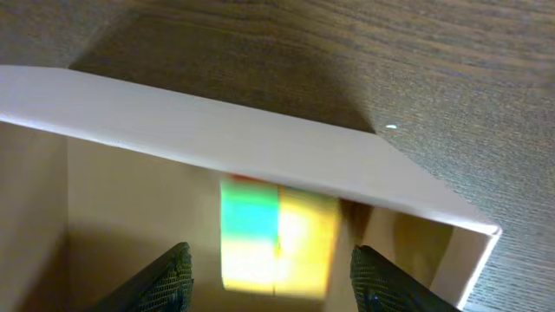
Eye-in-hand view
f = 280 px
[request] Could you tell me how far apart the spot at pixel 291,170 and the spot at pixel 523,267 really are? [centimetres]
[reply] They're about 19.7 cm apart.
[request] camera to the spot at pixel 317,63 distance pls
[centimetres]
[reply] 15.3 cm from the camera.
[request] Is the separation between the spot at pixel 291,170 and the camera under 4 cm? (Y/N)
[reply] N
[request] What depth would a depth sensor at the camera report for the spot at pixel 107,147? [centimetres]
[reply] Estimated at 17.4 cm.
[request] The spot at pixel 107,147 is how far from the spot at pixel 426,59? [centimetres]
[reply] Roughly 19.2 cm in a straight line.
